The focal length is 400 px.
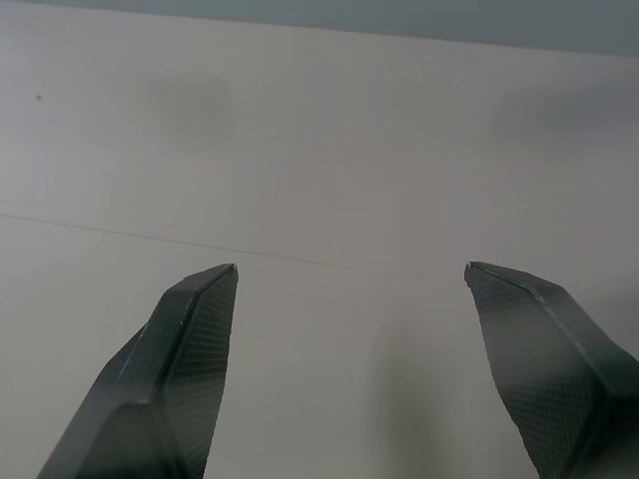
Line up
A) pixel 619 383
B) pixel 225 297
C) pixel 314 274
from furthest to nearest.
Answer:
pixel 314 274 > pixel 225 297 > pixel 619 383

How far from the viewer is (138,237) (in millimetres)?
233

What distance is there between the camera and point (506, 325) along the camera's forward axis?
0.260ft

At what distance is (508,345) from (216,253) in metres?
0.173

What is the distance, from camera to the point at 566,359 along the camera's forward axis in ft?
0.206

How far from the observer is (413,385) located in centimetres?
15.4

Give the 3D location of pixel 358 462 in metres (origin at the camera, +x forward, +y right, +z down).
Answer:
(0.133, 0.015, 0.075)

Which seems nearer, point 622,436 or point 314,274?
point 622,436

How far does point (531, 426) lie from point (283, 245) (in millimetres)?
169

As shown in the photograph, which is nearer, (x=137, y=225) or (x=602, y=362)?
(x=602, y=362)

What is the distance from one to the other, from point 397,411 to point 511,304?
8.8 cm

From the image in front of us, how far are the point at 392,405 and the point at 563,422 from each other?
9.4 centimetres

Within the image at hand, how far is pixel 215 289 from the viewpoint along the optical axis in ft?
0.266

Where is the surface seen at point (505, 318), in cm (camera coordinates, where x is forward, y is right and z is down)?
(8.0, 3.9, 1.6)

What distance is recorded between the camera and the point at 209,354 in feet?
0.249

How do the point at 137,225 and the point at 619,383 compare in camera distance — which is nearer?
the point at 619,383

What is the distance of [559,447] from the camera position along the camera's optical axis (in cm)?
6.4

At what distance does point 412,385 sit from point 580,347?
0.102 metres

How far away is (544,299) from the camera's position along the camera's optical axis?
70 mm

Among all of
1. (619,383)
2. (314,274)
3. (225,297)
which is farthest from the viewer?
(314,274)

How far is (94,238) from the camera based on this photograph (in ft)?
0.762

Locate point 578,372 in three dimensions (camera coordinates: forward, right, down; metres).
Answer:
(0.061, 0.041, 0.020)
